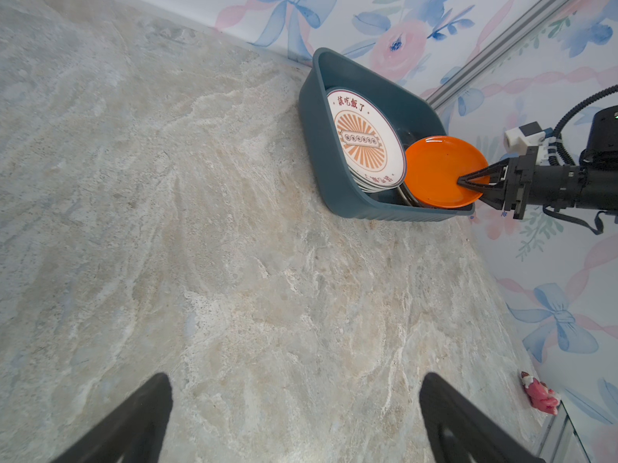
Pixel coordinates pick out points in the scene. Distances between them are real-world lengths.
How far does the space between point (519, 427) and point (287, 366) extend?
0.48 m

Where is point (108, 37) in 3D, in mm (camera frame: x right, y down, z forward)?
(-215, -195, 272)

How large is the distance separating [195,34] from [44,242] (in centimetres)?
30.5

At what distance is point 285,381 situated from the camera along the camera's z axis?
10.05 inches

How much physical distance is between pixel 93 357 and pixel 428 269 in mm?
476

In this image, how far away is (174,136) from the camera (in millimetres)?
277

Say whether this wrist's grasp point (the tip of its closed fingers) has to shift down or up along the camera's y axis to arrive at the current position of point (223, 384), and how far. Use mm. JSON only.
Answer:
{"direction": "down", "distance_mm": 74}

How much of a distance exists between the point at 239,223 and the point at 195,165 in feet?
0.25

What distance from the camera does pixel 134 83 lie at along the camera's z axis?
0.891ft

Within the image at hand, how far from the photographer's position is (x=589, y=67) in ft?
1.77

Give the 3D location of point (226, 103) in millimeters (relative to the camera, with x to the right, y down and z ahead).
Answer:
(-109, -156, 336)

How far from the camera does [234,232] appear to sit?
10.97 inches

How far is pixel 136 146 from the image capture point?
0.817 ft

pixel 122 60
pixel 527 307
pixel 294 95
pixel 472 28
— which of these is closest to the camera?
pixel 122 60

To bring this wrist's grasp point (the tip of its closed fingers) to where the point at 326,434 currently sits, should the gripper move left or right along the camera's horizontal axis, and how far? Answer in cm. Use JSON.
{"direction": "right", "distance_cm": 2.0}

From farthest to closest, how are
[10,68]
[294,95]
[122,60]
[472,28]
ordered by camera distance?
[472,28] > [294,95] > [122,60] > [10,68]

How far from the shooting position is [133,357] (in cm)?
19.3

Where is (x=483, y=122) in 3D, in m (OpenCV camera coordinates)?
(0.439, -0.259, 0.678)

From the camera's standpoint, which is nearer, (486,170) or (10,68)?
(10,68)

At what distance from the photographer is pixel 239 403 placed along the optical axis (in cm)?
22.4

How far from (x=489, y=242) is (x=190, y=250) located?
0.72 metres

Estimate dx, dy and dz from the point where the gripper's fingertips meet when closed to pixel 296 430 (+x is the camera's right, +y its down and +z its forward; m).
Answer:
(-0.009, 0.127, 0.151)

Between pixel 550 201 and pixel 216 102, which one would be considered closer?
pixel 216 102

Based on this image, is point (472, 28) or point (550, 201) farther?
point (472, 28)

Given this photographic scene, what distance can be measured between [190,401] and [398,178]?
0.40 m

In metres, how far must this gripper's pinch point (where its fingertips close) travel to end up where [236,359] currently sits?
0.17

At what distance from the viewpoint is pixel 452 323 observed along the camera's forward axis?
0.46 m
